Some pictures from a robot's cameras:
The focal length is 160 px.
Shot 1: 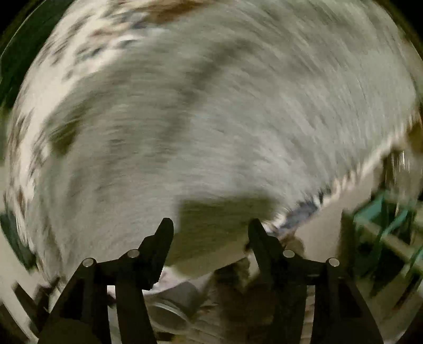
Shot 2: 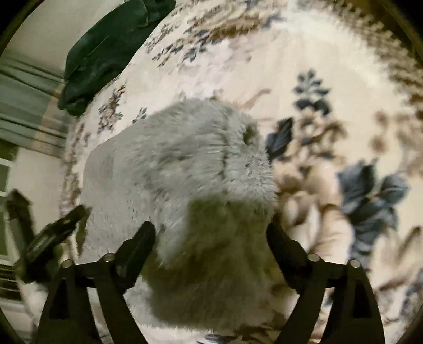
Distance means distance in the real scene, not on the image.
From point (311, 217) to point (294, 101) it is 12.9 centimetres.
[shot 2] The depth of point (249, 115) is 18.1 centimetres.
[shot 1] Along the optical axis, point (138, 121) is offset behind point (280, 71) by 3.4 centimetres.
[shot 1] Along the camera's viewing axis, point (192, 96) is 16.1 centimetres out.
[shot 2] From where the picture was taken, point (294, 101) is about 15.5 centimetres away.
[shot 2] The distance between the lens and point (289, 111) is 15.7 centimetres.
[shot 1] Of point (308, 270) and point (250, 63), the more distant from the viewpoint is point (250, 63).
